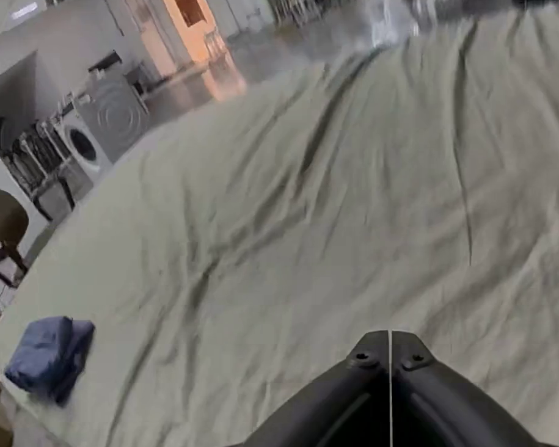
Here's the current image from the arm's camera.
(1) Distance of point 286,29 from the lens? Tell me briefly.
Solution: Point 286,29 is at a depth of 5.40 meters.
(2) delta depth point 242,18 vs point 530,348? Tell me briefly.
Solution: Point 242,18 sits deeper in the scene than point 530,348, by 6.14 meters.
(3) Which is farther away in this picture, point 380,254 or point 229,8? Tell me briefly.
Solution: From the camera's viewpoint, the farther of point 380,254 and point 229,8 is point 229,8.
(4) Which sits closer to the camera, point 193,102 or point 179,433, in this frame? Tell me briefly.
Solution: In the comparison between point 193,102 and point 179,433, the closer to the camera is point 179,433.
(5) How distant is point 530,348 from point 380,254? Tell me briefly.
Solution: The distance from point 380,254 to point 530,348 is 0.19 meters.
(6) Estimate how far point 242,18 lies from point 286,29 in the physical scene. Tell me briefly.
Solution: From point 286,29 to point 242,18 it is 1.56 meters.
